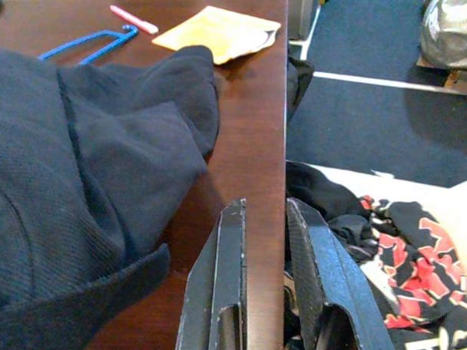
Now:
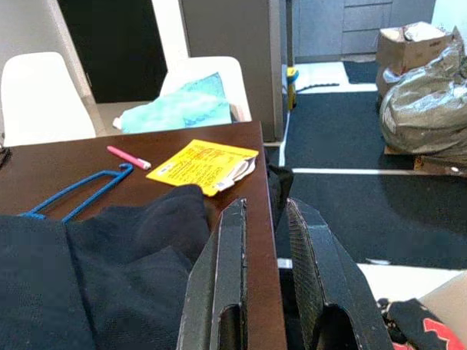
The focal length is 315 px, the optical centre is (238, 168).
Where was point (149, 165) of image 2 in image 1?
[156, 30]
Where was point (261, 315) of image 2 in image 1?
[262, 183]
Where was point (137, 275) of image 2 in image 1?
[132, 123]
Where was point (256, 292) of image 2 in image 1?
[260, 162]
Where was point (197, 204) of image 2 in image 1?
[206, 68]
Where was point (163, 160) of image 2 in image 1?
[172, 26]
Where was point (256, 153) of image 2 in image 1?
[278, 25]
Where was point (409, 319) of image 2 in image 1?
[407, 217]
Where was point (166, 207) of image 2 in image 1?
[170, 65]
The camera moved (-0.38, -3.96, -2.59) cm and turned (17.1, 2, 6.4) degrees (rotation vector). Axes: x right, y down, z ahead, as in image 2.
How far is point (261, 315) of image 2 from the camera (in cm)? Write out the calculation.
Match in image 1: (262, 183)
Lens distortion: small
With the camera's turn undone = (262, 183) rotated by (-17.1, -2, -6.4) degrees = (259, 279)
Disparity in y = 279 − 315 = -36 px
Pixels from centre = 279 − 168 = 111 px
Depth = (focal length × move down − pixels from centre × move ahead) / disparity = (315 × (-3.96) − 111 × (-2.59)) / (-36) = (-1247.4 − (-287.49)) / (-36) = -959.91 / (-36) = 26.7 cm
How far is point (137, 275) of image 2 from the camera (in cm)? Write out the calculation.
Match in image 1: (132, 123)
Lens distortion: small
With the camera's turn undone = (132, 123) rotated by (-17.1, -2, -6.4) degrees = (120, 231)
Disparity in y = 231 − 275 = -44 px
Pixels from centre = 231 − 168 = 63 px
Depth = (focal length × move down − pixels from centre × move ahead) / disparity = (315 × (-3.96) − 63 × (-2.59)) / (-44) = (-1247.4 − (-163.17)) / (-44) = -1084.23 / (-44) = 24.6 cm
